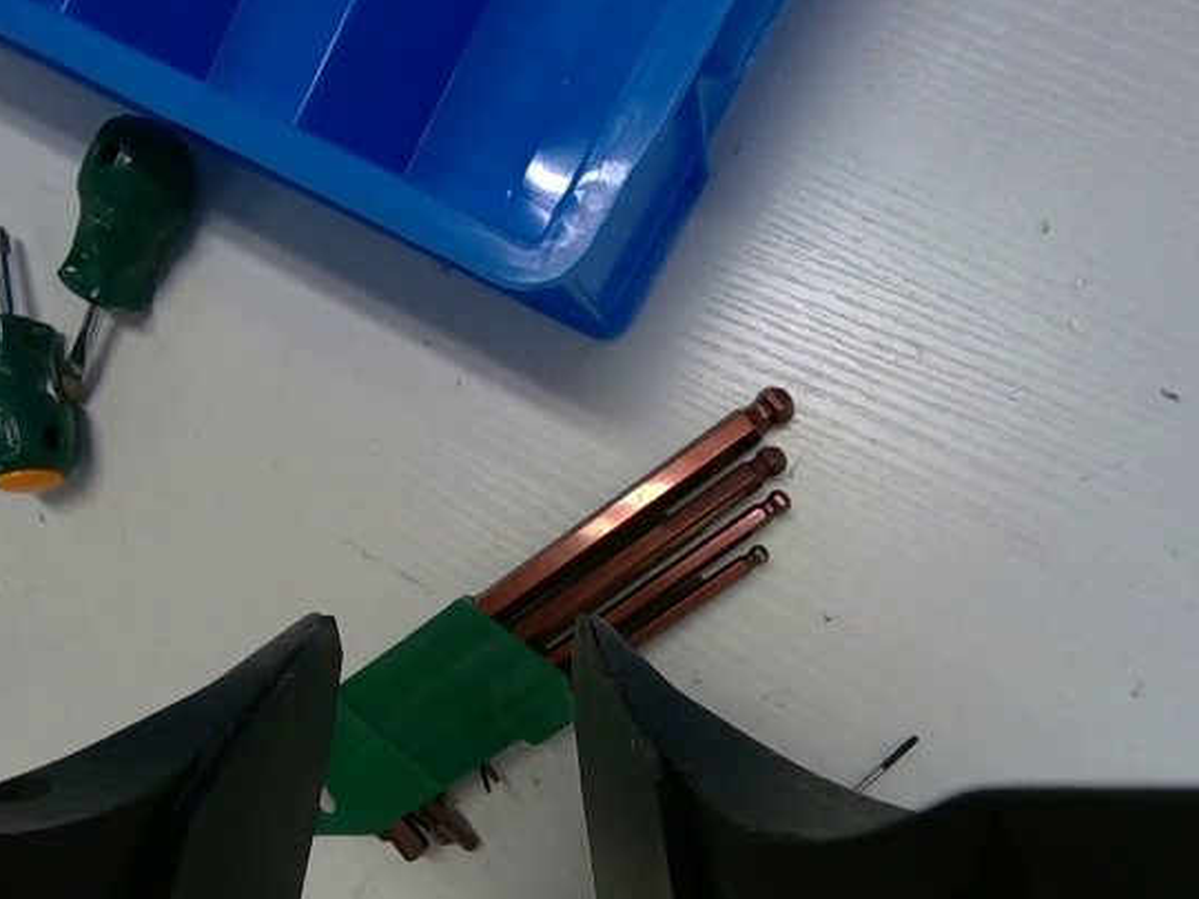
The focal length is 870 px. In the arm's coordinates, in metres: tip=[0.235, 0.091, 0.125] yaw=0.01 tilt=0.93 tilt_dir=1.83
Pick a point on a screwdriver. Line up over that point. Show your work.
Screwdriver: at (138, 167)
Going straight down, the gripper lands at: (579, 600)
Error right in the picture ≈ -0.139 m
Error up in the picture ≈ 0.132 m
Picture right, in the arm's axes = (cos(yaw), sin(yaw)) = (cos(0.01), sin(0.01)) = (1.000, 0.010)
Picture up, in the arm's axes = (-sin(yaw), cos(yaw)) = (-0.010, 1.000)
Move = error right × picture right + error up × picture up = -0.139 × (1.000, 0.010) + 0.132 × (-0.010, 1.000) = (-0.140, 0.131) m
New position = tip + move = (0.235, 0.091) + (-0.140, 0.131) = (0.095, 0.222) m
Length of the move = √((-0.140)² + 0.131²) = 0.192 m
Lined up before the move (within 0.02 m)? 0.192 ≥ 0.02, so no
